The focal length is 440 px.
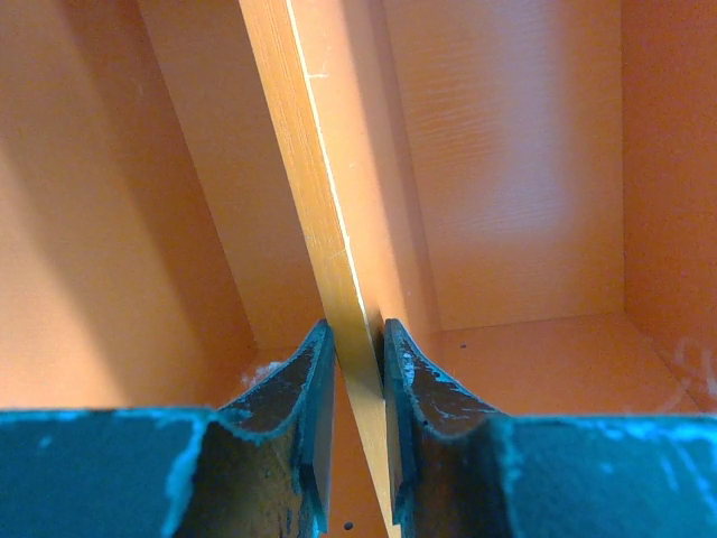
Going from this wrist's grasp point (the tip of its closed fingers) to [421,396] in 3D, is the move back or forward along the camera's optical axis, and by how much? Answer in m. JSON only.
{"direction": "back", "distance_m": 0.067}

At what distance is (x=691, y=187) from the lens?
8.86 inches

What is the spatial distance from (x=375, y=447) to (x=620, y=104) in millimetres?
278

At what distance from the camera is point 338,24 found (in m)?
0.149

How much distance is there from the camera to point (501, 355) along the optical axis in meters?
0.321

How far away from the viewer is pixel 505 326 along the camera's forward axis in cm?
35.8

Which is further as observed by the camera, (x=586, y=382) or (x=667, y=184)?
(x=586, y=382)

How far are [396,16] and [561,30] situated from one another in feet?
0.345

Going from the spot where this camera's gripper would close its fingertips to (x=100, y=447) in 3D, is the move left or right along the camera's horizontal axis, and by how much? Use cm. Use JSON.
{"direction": "left", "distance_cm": 1.8}

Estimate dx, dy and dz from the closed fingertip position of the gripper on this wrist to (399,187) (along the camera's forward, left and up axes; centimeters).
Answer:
(10.7, -2.2, 6.6)

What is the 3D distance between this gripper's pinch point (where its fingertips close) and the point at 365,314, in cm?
2.0

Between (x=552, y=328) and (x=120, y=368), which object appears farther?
(x=552, y=328)

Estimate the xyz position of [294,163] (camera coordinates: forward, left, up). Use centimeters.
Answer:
(11.5, 1.9, 2.8)

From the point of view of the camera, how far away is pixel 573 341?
1.056ft

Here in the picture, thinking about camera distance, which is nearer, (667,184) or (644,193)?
(667,184)

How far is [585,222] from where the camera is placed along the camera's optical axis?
32.2cm

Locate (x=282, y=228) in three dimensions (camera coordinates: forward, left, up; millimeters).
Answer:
(356, 67, 33)

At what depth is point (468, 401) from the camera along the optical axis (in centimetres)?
7.9

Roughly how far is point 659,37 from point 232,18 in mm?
259

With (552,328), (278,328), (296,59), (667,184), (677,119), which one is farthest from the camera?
(278,328)

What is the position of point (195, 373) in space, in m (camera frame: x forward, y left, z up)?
(0.330, 0.129, -0.080)

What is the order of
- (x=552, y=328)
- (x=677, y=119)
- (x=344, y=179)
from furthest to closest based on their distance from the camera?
1. (x=552, y=328)
2. (x=677, y=119)
3. (x=344, y=179)

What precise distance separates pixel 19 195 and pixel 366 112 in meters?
0.172

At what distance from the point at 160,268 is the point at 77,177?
3.25 inches

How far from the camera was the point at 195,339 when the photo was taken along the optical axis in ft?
1.099

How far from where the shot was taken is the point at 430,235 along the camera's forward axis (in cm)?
34.1

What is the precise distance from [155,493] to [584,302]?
14.45 inches
